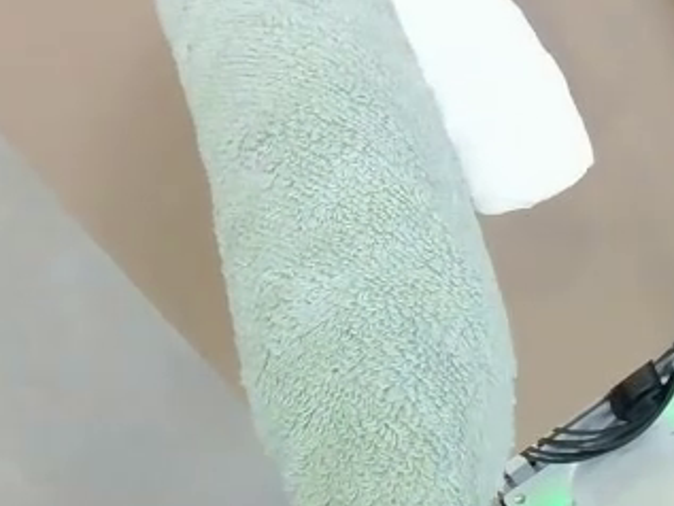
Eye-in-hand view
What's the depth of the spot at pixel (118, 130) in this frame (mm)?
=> 487 mm.
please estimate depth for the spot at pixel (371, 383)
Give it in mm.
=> 119 mm.
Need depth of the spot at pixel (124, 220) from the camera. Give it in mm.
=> 500 mm.
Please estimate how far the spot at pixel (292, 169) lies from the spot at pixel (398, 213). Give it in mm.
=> 22 mm.
